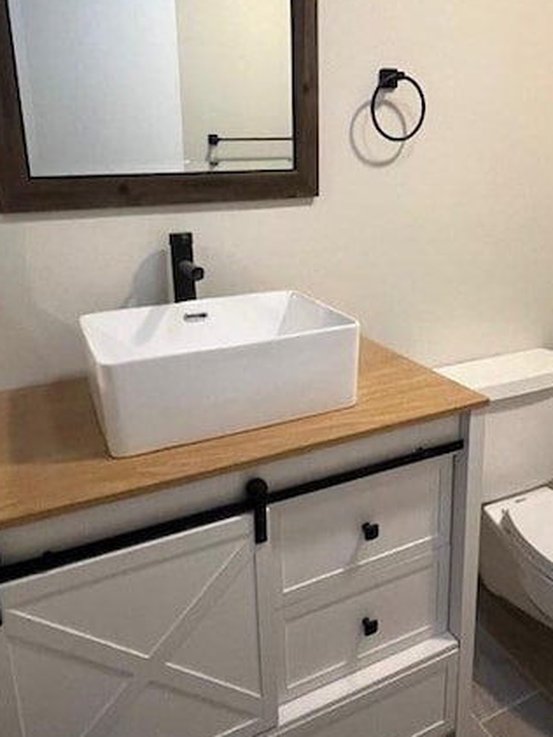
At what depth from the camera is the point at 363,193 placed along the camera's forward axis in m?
1.46

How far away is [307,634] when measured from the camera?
46.6 inches

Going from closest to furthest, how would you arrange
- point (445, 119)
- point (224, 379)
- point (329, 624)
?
1. point (224, 379)
2. point (329, 624)
3. point (445, 119)

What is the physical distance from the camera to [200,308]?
1286 millimetres

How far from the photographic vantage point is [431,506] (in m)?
1.21

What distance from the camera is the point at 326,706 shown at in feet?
3.98

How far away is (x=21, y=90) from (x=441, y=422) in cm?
106

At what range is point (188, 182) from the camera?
4.19ft

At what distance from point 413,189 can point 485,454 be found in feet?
2.46

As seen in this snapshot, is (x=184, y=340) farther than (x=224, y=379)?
Yes

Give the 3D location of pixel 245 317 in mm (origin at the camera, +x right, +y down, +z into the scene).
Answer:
(-65, -127, 1340)

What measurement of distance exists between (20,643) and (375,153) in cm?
125

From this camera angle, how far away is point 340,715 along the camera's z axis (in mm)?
1238

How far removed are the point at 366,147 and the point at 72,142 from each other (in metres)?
0.70

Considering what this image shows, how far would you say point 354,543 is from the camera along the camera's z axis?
116 cm

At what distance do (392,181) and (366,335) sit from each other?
42 cm

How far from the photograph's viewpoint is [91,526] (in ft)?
3.04

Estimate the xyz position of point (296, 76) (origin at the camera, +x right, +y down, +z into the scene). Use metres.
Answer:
(0.05, -0.69, 1.28)

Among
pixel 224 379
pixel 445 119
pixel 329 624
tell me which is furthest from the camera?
pixel 445 119

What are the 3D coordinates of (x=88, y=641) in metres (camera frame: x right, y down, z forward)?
(-0.28, 0.41, 0.97)

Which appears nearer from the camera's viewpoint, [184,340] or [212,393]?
[212,393]

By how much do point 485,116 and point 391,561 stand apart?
1.20m

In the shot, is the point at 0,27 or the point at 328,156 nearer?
the point at 0,27
